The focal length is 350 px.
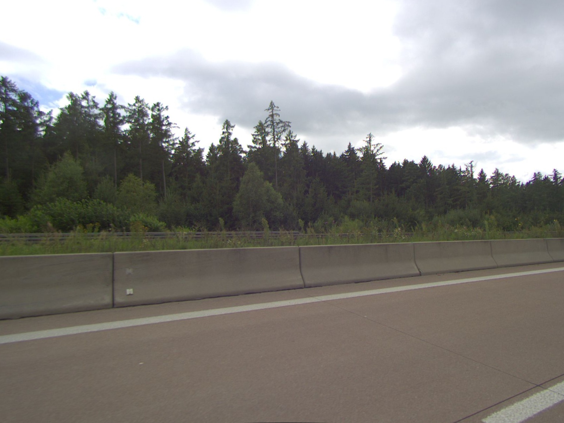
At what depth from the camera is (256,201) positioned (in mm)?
41821

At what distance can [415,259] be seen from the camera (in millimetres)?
8998

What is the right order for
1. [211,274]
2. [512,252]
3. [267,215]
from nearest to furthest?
[211,274], [512,252], [267,215]

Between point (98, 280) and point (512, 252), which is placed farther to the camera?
point (512, 252)

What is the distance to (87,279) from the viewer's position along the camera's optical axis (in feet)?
17.8

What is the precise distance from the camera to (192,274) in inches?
242

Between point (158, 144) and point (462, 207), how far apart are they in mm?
63276

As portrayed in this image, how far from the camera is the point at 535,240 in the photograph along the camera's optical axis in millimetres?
12145

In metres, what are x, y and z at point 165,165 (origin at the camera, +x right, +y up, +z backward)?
(-24.90, 9.48, -75.01)

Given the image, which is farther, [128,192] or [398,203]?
[398,203]

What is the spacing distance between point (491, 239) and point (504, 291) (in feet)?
14.6

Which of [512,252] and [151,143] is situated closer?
[512,252]

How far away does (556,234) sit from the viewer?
13553 millimetres

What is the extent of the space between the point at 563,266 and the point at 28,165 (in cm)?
8850

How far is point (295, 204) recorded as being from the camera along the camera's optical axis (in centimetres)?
5021

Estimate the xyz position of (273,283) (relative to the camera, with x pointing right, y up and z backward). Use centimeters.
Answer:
(-17, -136, -677)

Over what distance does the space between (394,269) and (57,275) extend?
22.9ft

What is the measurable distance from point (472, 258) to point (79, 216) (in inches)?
955

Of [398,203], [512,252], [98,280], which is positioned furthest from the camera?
[398,203]

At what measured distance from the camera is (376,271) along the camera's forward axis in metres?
8.17

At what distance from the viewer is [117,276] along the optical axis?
5.62 meters

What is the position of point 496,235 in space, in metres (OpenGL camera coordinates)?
(7.22, -0.80, -11.53)

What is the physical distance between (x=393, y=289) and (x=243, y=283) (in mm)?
2913
